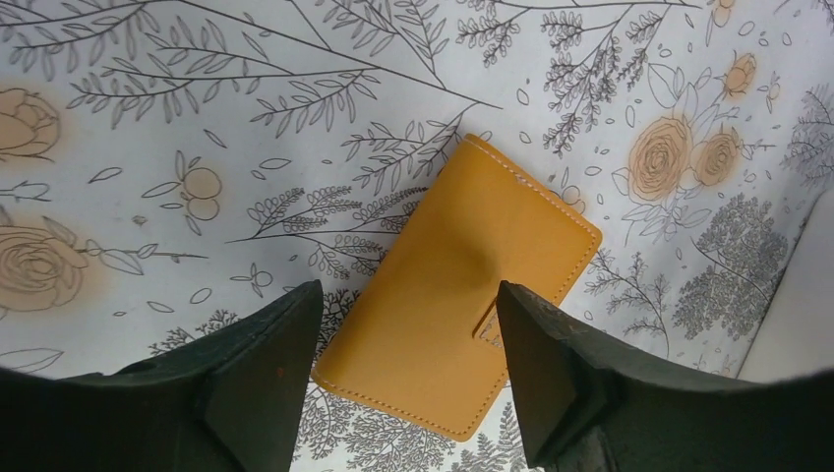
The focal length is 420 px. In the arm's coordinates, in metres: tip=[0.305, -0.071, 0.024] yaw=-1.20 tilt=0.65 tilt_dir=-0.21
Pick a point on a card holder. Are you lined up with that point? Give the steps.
Card holder: pixel (412, 361)
Spot straight below the gripper: (412, 293)
Offset right in the picture ≈ -0.001 m
Offset up in the picture ≈ -0.027 m
Picture right, in the arm's axes = (cos(yaw), sin(yaw)) = (cos(-1.20), sin(-1.20)) = (0.362, -0.932)
Picture up, in the arm's axes = (-sin(yaw), cos(yaw)) = (0.932, 0.362)
Move = offset right * picture right + offset up * picture up = -0.001 * (0.362, -0.932) + (-0.027) * (0.932, 0.362) = (-0.026, -0.009) m
Goal = tip + move = (0.305, -0.071) + (-0.026, -0.009) = (0.279, -0.080) m
Distance to move = sqrt((-0.026)^2 + (-0.009)^2) = 0.028 m
Lined up (within 0.02 m)? 0.028 >= 0.02, so no
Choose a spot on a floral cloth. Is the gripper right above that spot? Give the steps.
Floral cloth: pixel (233, 132)
Spot straight below the gripper: (412, 293)
Offset right in the picture ≈ -0.051 m
Offset up in the picture ≈ 0.055 m
Picture right, in the arm's axes = (cos(yaw), sin(yaw)) = (cos(-1.20), sin(-1.20)) = (0.362, -0.932)
Picture up, in the arm's axes = (-sin(yaw), cos(yaw)) = (0.932, 0.362)
Move = offset right * picture right + offset up * picture up = -0.051 * (0.362, -0.932) + 0.055 * (0.932, 0.362) = (0.033, 0.067) m
Goal = tip + move = (0.305, -0.071) + (0.033, 0.067) = (0.338, -0.004) m
Distance to move = sqrt(0.033^2 + 0.067^2) = 0.075 m
Lined up (within 0.02 m)? 0.075 >= 0.02, so no
